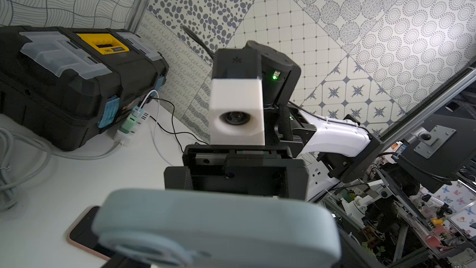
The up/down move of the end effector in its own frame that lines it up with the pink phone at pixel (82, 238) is 23 cm down.
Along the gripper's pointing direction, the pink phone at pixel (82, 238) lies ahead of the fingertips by 16 cm.
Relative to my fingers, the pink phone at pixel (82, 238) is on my left.
